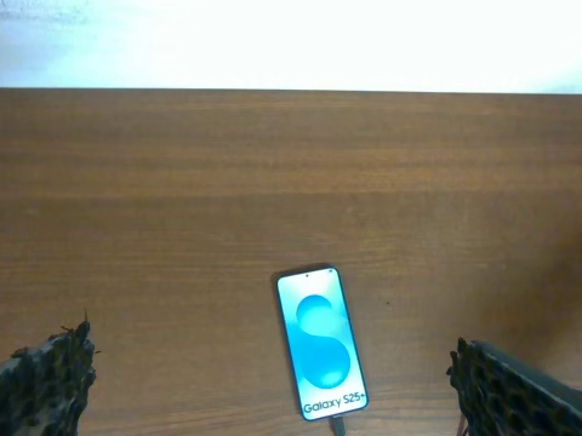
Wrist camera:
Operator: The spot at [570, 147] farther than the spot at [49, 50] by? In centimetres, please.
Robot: 14.3 centimeters.
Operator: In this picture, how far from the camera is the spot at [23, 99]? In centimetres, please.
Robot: 48.6 centimeters.
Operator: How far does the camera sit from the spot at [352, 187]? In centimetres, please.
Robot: 51.0 centimeters.
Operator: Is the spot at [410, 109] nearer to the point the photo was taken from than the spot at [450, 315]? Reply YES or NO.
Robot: NO.
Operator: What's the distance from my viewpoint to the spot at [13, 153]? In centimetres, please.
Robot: 46.7 centimeters.
